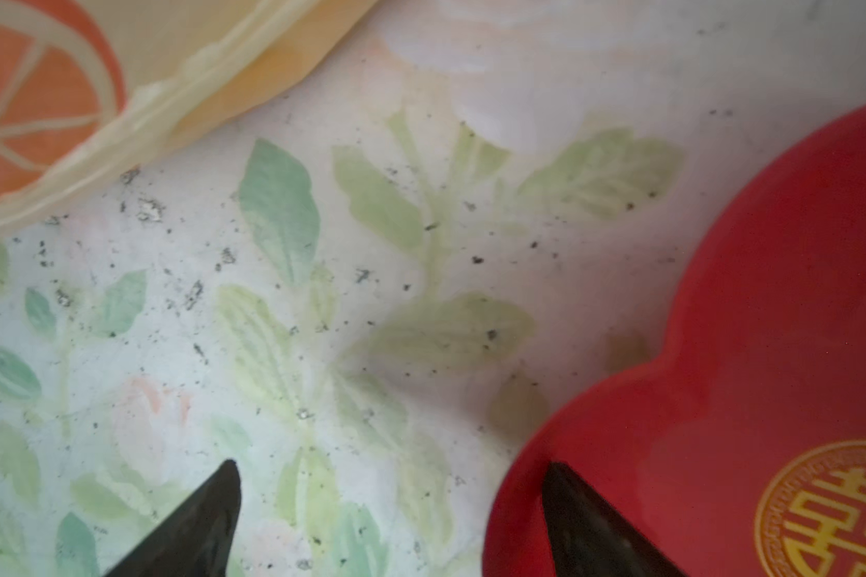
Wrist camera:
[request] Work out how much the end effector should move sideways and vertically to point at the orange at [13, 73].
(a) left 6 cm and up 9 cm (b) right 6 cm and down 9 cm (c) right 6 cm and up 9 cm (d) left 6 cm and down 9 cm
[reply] (a) left 6 cm and up 9 cm
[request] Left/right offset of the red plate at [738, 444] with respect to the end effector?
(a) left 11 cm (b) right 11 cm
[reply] (b) right 11 cm
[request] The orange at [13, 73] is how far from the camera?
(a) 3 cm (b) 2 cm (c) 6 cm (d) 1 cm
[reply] (c) 6 cm
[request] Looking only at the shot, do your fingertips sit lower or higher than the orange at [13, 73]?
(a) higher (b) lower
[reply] (b) lower
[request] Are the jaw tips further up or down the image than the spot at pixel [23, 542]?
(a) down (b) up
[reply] (b) up
